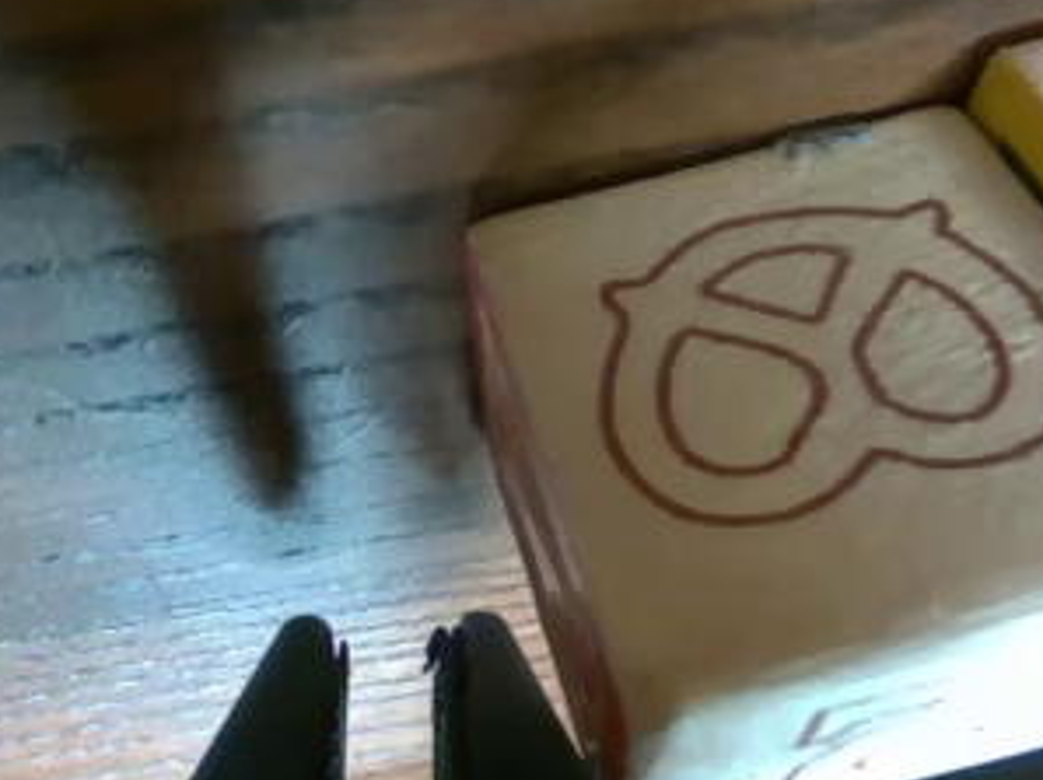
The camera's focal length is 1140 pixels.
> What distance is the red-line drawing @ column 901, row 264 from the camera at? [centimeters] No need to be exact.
6 cm
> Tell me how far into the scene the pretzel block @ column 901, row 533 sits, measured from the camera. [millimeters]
53 mm
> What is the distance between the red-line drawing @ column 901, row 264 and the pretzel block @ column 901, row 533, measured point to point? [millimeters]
15 mm
